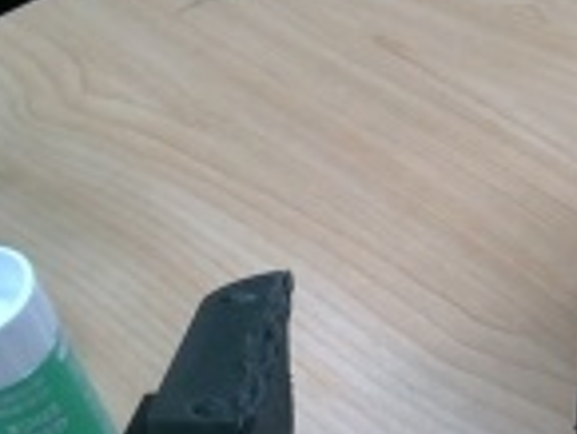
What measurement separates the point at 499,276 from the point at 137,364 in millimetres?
118

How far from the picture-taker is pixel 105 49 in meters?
0.411

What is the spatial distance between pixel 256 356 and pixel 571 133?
265mm

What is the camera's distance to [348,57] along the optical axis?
14.93 inches

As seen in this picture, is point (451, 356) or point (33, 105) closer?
point (451, 356)

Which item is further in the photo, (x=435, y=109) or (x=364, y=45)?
(x=364, y=45)

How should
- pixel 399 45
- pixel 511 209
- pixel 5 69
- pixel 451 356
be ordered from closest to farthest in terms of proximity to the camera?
pixel 451 356 < pixel 511 209 < pixel 399 45 < pixel 5 69

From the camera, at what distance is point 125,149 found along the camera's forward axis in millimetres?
353

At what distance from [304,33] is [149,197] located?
0.118 m

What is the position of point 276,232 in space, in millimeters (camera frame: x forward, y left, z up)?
(304, 3, -6)

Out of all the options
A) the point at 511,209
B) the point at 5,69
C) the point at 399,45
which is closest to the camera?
the point at 511,209

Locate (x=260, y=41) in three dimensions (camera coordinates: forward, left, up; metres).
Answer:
(0.397, 0.011, 0.078)

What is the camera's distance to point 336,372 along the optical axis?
0.837ft

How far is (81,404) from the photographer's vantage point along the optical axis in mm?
181

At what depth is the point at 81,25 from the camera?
43.0 cm

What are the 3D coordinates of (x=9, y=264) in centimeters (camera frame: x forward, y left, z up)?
(16.7, 5.2, -0.9)

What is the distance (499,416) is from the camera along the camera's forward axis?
0.773 feet

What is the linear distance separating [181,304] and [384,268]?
6.7cm

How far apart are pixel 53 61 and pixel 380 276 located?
206 mm

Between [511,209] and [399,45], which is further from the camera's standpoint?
[399,45]

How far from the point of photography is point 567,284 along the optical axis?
0.267m

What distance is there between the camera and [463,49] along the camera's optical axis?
1.222ft
